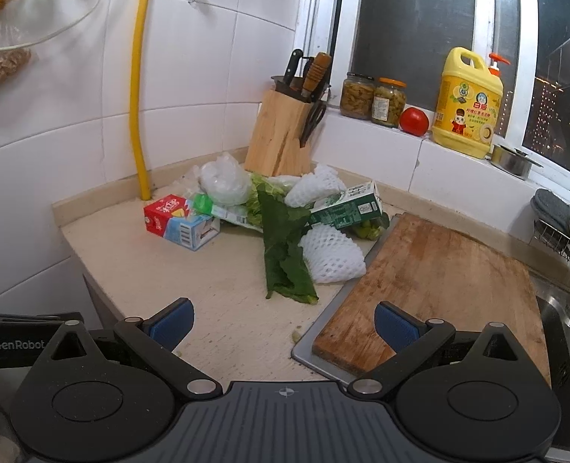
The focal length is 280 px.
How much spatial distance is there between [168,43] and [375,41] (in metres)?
0.538

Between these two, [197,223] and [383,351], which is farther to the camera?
[197,223]

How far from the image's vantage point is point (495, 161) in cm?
48.7

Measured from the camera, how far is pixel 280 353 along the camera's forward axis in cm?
25.2

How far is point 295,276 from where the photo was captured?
0.333 meters

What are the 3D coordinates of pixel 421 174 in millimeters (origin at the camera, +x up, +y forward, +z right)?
(130, 571, 306)

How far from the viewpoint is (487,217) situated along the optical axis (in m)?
0.506

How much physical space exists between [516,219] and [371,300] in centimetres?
45.7

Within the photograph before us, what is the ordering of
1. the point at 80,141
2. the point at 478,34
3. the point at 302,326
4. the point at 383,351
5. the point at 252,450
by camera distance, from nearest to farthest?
the point at 252,450
the point at 383,351
the point at 302,326
the point at 80,141
the point at 478,34

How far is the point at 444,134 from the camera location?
1.649 ft

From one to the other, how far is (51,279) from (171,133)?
398 mm

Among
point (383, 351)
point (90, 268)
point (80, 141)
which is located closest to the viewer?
point (383, 351)

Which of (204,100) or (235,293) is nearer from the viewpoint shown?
(235,293)

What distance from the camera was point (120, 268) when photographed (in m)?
0.326

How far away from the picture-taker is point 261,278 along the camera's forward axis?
1.138 ft

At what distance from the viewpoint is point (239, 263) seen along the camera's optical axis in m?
0.370

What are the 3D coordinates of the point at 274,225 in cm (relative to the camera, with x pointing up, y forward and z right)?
(0.8, 37.8, -1.4)

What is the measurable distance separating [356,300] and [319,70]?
0.445 meters

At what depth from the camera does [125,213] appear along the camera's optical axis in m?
0.449

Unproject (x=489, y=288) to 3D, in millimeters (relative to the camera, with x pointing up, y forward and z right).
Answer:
(-85, 337, 310)

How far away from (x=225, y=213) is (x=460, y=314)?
351mm

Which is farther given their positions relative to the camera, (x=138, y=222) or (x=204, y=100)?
(x=204, y=100)

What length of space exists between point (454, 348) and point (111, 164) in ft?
1.871
